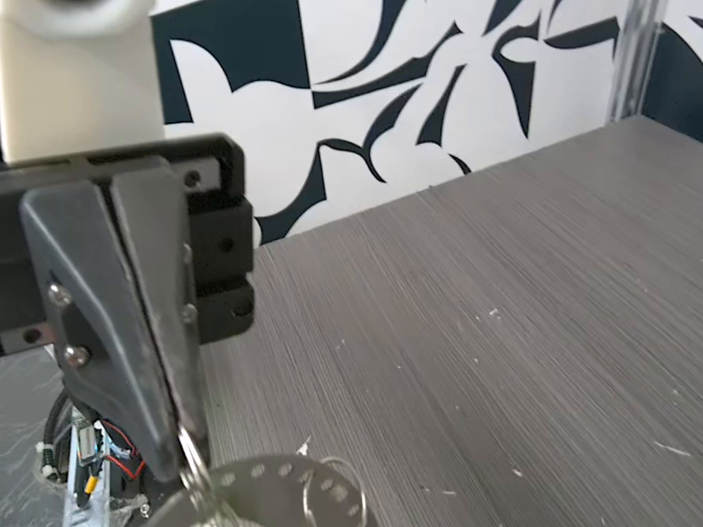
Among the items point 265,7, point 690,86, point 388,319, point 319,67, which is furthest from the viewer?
point 690,86

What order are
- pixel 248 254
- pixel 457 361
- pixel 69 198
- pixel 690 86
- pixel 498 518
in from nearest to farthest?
pixel 69 198, pixel 248 254, pixel 498 518, pixel 457 361, pixel 690 86

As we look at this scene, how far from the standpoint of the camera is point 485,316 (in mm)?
581

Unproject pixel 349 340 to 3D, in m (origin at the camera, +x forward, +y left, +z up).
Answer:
(0.573, 0.008, -0.081)

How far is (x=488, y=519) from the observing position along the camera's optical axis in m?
0.418

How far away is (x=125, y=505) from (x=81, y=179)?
1.280ft

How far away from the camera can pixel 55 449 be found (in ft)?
1.555

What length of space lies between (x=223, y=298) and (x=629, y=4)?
0.846 m

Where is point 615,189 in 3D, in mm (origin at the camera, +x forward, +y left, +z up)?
(726, -318, 83)

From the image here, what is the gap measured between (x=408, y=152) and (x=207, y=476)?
2.462ft

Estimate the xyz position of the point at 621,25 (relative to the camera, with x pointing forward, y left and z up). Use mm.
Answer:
(846, -371, 315)

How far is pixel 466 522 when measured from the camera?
16.42 inches

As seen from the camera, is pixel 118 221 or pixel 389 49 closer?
pixel 118 221

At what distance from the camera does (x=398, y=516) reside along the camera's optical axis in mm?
422

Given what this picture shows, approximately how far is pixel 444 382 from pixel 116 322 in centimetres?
43.9

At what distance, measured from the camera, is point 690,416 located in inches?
18.76

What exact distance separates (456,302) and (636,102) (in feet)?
1.634

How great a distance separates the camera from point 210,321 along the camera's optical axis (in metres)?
0.185

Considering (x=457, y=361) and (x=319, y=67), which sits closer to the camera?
(x=457, y=361)

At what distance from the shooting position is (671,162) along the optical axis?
756 millimetres

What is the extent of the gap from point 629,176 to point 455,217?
221 mm

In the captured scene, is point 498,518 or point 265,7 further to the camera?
point 265,7

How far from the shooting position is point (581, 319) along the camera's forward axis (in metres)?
0.567
